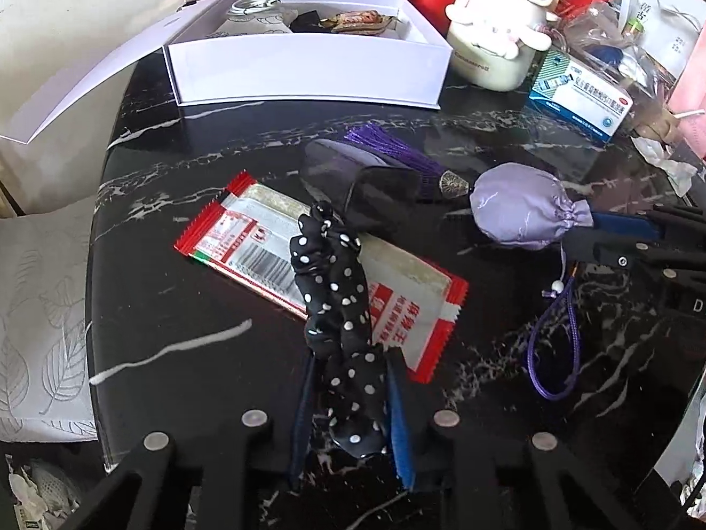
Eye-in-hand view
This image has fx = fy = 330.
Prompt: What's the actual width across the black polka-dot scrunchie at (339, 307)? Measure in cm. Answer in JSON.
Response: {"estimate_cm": 2.4}

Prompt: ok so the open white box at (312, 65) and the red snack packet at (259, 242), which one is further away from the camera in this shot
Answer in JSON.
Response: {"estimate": "open white box"}

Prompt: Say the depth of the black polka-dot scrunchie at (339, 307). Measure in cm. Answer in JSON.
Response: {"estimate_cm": 11.9}

